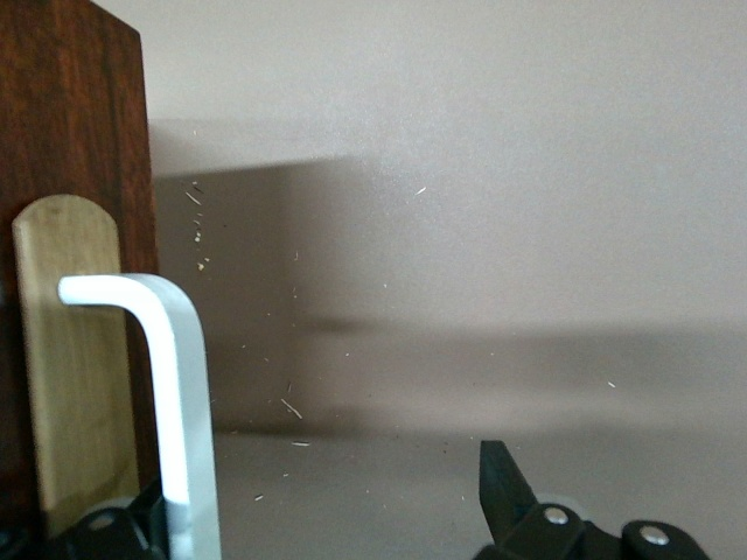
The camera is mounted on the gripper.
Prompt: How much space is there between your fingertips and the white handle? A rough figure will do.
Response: About 4 inches

